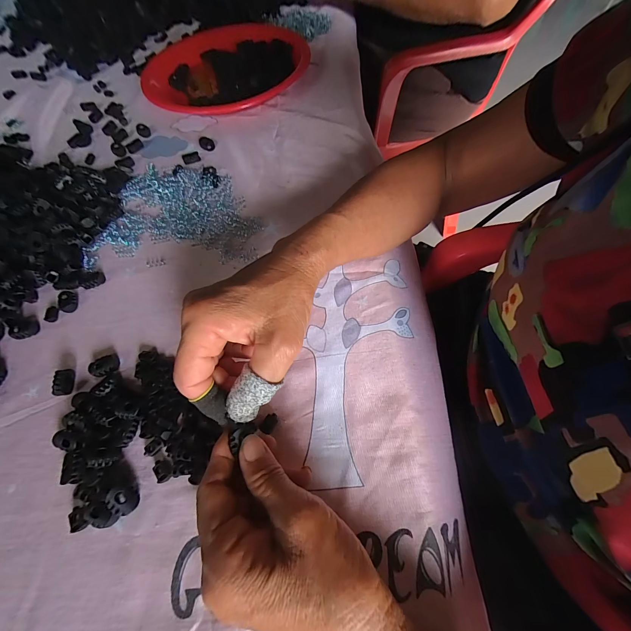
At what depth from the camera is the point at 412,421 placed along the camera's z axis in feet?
0.75

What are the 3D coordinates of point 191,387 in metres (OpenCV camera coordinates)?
(-0.078, 0.045, 0.188)

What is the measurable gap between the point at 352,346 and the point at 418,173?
175 millimetres

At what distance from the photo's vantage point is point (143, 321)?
0.29 m

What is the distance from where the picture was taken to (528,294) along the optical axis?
0.674 ft

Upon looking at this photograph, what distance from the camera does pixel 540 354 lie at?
0.19 m

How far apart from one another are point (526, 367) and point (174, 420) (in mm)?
262

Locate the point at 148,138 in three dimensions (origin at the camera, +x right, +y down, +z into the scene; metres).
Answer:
(-0.237, -0.252, 0.427)

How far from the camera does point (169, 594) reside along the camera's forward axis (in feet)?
0.63

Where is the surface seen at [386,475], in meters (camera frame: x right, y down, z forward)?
(0.050, 0.114, 0.213)

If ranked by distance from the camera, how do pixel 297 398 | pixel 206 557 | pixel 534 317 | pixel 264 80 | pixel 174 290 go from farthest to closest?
pixel 264 80
pixel 174 290
pixel 297 398
pixel 534 317
pixel 206 557

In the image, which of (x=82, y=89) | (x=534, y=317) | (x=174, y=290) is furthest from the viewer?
(x=82, y=89)

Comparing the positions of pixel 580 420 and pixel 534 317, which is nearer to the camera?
pixel 580 420

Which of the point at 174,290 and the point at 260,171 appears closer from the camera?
the point at 174,290

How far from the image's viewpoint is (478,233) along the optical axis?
12.72 inches

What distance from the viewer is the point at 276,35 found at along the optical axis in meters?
0.50

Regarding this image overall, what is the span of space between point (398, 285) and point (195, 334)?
195 mm

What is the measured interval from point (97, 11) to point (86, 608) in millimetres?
840

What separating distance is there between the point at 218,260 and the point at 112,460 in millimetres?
197

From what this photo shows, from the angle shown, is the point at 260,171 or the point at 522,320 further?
the point at 260,171

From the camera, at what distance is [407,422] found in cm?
22.8

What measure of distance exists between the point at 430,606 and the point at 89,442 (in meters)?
0.26

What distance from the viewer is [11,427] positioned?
249mm
